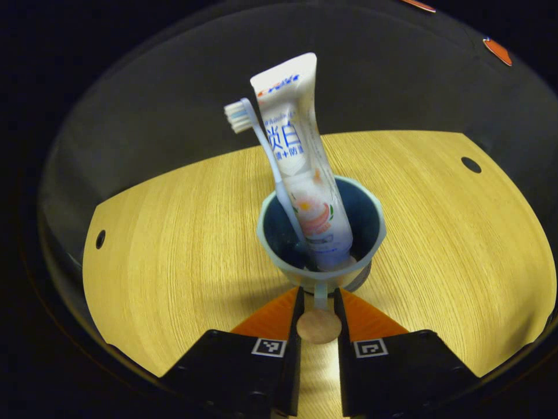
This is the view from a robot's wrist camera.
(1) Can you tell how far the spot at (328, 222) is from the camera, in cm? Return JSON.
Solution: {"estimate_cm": 10.7}
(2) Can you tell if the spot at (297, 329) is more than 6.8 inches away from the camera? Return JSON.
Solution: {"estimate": false}
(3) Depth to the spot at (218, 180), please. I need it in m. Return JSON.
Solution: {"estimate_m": 0.348}
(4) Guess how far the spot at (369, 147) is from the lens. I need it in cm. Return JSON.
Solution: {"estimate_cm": 31.2}
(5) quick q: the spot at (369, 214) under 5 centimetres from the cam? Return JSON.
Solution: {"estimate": false}
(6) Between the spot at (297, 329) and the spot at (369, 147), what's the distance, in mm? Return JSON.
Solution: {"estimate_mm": 354}
